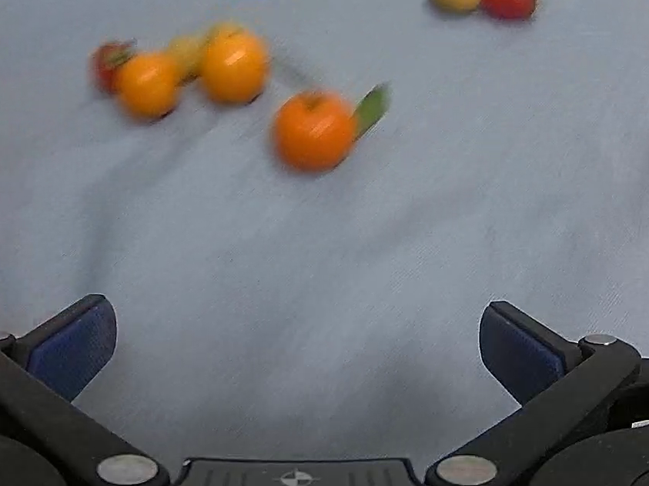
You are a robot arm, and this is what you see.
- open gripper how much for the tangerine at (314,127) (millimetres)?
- I'd say 39 millimetres.
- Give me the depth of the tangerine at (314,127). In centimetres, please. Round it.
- Maybe 26 centimetres.
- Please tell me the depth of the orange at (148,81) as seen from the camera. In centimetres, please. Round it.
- About 30 centimetres from the camera.
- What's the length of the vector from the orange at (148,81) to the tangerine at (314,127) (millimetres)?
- About 100 millimetres.
